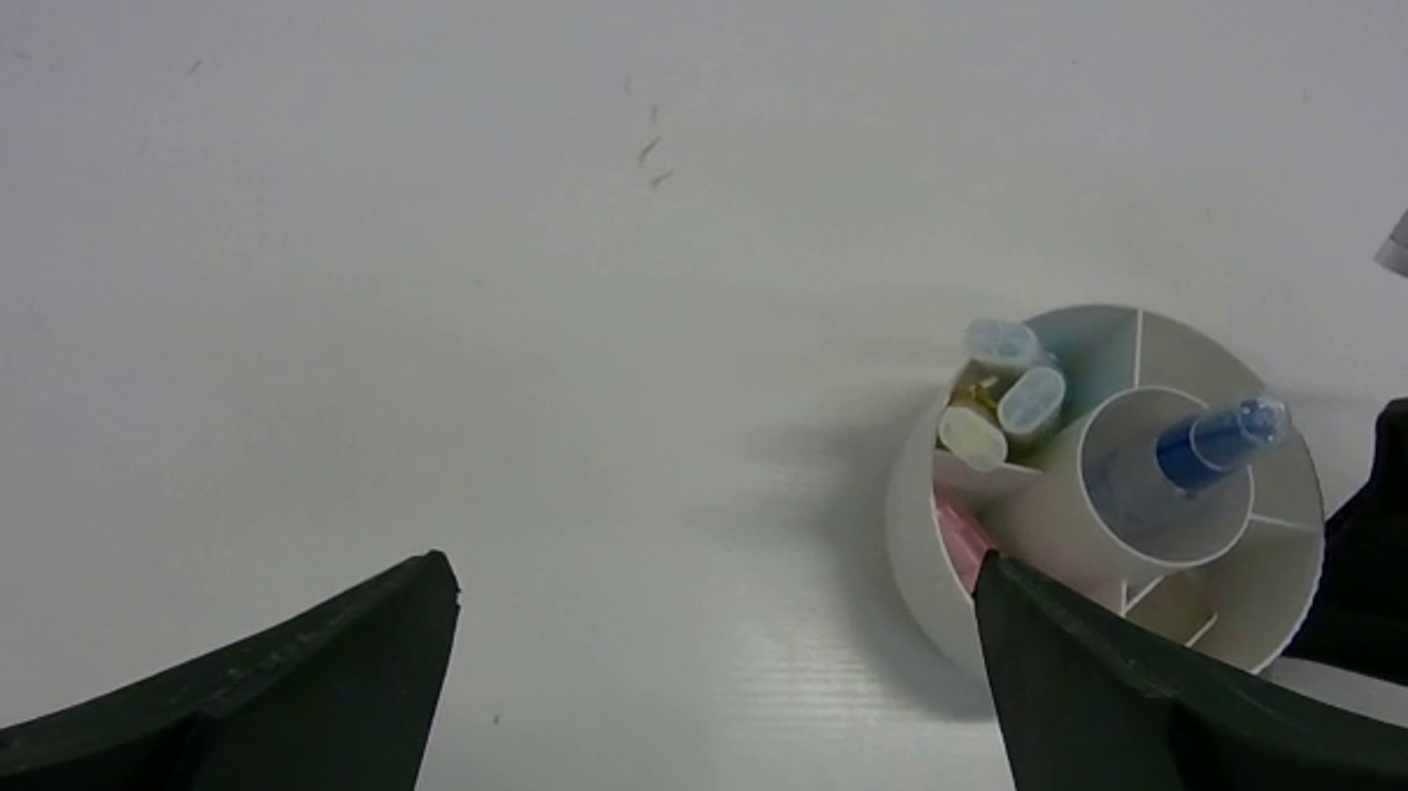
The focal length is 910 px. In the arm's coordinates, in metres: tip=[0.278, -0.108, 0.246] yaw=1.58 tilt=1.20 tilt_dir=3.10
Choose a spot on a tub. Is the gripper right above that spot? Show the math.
Tub: at (922, 545)
Spot straight below the gripper: (659, 696)
Error right in the image ≈ 0.094 m
Error up in the image ≈ 0.050 m
Image right, in the arm's axes = (cos(yaw), sin(yaw)) = (cos(1.58), sin(1.58)) = (-0.009, 1.000)
Image up, in the arm's axes = (-sin(yaw), cos(yaw)) = (-1.000, -0.009)
Move = error right × image right + error up × image up = 0.094 × (-0.009, 1.000) + 0.050 × (-1.000, -0.009) = (-0.051, 0.094) m
Goal = tip + move = (0.278, -0.108) + (-0.051, 0.094) = (0.227, -0.014) m
Length of the move = √((-0.051)² + 0.094²) = 0.107 m
Lined up (within 0.02 m)? 0.107 ≥ 0.02, so no
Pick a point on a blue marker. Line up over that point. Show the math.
Blue marker: at (1218, 443)
Spot straight below the gripper: (659, 696)
Error right in the image ≈ 0.168 m
Error up in the image ≈ 0.066 m
Image right, in the arm's axes = (cos(yaw), sin(yaw)) = (cos(1.58), sin(1.58)) = (-0.009, 1.000)
Image up, in the arm's axes = (-sin(yaw), cos(yaw)) = (-1.000, -0.009)
Move = error right × image right + error up × image up = 0.168 × (-0.009, 1.000) + 0.066 × (-1.000, -0.009) = (-0.068, 0.167) m
Goal = tip + move = (0.278, -0.108) + (-0.068, 0.167) = (0.210, 0.059) m
Length of the move = √((-0.068)² + 0.167²) = 0.180 m
Lined up before the move (within 0.02 m)? 0.180 ≥ 0.02, so no
